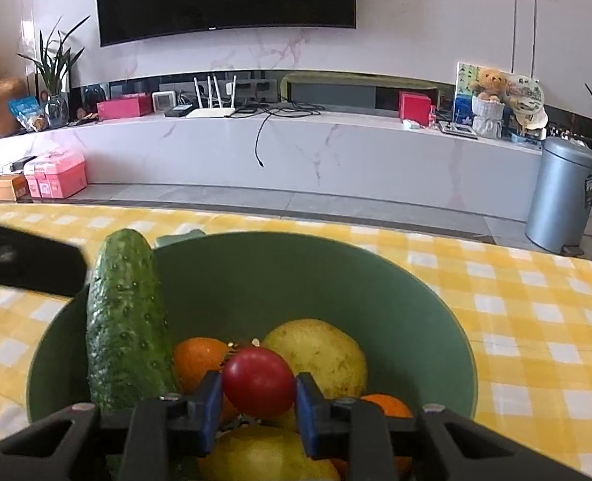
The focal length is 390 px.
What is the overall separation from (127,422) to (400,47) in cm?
177.0

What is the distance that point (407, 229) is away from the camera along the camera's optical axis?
4.552 ft

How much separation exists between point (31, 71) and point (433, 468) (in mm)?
2582

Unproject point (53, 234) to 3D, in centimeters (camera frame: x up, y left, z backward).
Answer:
(1.4, 29.6, -42.9)

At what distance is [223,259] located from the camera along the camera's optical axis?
0.246m

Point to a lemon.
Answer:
(266, 456)

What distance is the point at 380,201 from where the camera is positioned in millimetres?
1596

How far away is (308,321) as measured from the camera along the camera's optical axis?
20.7cm

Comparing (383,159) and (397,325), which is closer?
(397,325)

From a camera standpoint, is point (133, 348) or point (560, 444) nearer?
point (133, 348)

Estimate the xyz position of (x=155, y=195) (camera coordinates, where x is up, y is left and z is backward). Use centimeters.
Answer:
(20.3, 59.9, -165.1)

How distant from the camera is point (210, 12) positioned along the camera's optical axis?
1520 mm

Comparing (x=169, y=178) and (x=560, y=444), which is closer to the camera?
(x=560, y=444)

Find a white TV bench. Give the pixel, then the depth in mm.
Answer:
(293, 145), 1573 mm

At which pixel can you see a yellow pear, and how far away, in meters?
[317,354], 0.184 meters

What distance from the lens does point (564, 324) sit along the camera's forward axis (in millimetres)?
297

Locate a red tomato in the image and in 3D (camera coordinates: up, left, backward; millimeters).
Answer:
[259,389], at (-51, 12, -130)

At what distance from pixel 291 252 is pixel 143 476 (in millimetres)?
196

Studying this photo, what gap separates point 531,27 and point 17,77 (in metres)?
2.677

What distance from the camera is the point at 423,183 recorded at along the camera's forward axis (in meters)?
1.537

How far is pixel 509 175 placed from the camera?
143.6 centimetres
